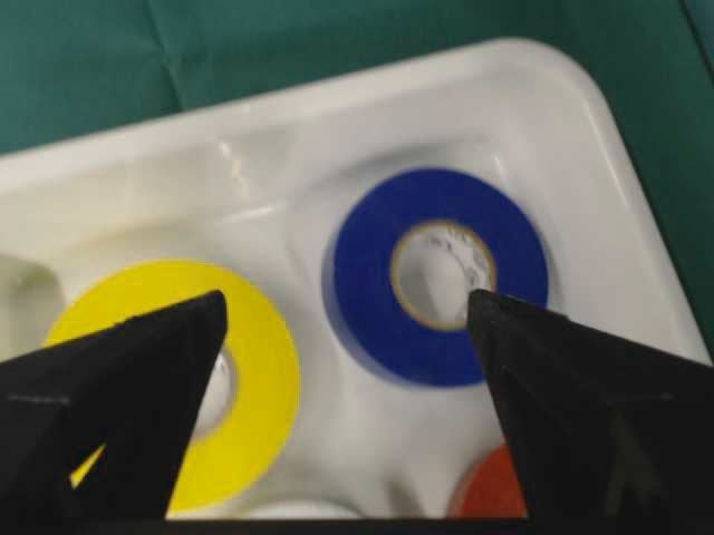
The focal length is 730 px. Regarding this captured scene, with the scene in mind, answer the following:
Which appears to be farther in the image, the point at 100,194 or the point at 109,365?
the point at 100,194

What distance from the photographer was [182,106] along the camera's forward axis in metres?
0.242

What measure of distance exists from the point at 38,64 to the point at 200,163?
2.80 inches

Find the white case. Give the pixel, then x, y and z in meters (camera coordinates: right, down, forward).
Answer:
[625, 168], at (0.090, -0.036, 0.239)

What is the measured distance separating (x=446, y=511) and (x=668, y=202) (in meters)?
0.145

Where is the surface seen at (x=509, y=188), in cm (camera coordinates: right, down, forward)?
(5.7, -3.2, 26.3)

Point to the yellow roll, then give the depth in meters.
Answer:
[262, 368], 0.215 meters

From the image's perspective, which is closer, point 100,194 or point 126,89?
point 100,194

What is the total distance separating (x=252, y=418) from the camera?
211 mm

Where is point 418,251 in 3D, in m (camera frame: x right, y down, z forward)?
(0.023, -0.009, 0.254)

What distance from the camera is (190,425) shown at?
0.131m

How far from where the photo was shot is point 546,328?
116 mm

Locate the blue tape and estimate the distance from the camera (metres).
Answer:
[441,272], 0.255 metres

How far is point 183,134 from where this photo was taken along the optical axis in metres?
0.201

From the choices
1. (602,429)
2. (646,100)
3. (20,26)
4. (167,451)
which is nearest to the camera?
(602,429)

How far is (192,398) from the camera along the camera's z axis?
0.133m

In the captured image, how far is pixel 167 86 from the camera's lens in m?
0.243

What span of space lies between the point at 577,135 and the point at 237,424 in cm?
14.2

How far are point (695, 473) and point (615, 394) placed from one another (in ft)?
0.045

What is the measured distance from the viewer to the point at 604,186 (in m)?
0.244
